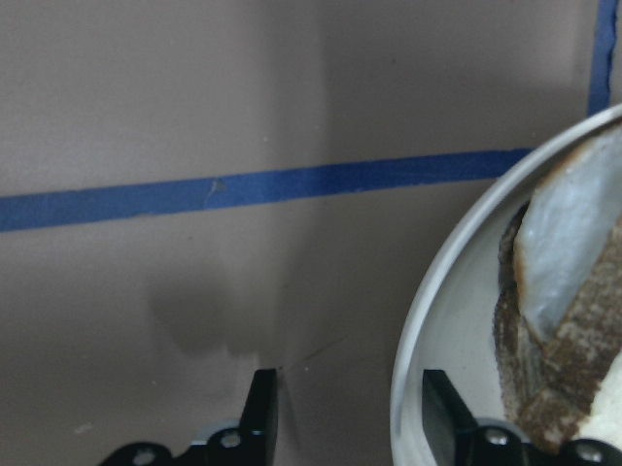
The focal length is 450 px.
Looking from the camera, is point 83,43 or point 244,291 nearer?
point 83,43

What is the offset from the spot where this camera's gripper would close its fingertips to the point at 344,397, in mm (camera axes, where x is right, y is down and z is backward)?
(-1, 5, -12)

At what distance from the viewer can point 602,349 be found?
12.3cm

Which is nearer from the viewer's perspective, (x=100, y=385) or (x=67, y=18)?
(x=67, y=18)

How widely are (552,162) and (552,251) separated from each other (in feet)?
0.096

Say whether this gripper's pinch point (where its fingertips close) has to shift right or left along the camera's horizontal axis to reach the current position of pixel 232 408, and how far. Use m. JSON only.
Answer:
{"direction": "left", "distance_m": 0.041}

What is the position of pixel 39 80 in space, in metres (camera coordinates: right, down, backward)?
(-0.072, -0.041, -0.119)

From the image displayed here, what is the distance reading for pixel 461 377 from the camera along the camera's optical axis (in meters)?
0.170

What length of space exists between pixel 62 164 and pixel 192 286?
52 millimetres

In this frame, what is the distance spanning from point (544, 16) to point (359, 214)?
0.092 meters

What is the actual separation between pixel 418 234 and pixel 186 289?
82mm

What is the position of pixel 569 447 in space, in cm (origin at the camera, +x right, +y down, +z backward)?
(6.0, 5.0, -10.5)

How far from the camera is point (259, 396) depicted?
0.136 meters

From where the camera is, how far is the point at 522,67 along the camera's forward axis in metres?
0.155

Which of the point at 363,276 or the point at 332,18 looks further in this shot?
the point at 363,276

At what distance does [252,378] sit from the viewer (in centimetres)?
16.0

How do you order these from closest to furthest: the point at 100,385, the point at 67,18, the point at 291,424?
the point at 67,18, the point at 100,385, the point at 291,424

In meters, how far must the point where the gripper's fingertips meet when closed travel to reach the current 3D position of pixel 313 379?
0.015

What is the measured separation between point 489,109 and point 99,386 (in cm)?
16.0

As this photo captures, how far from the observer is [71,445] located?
0.486 feet

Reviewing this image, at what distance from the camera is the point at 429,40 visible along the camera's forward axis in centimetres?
14.4

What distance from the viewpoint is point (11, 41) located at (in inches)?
4.52

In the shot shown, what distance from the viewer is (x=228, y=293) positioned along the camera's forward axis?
149 millimetres

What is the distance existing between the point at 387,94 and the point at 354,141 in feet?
0.060

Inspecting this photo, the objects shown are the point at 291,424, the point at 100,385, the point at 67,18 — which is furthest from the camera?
the point at 291,424

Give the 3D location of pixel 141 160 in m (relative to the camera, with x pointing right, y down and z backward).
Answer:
(-0.050, -0.022, -0.131)
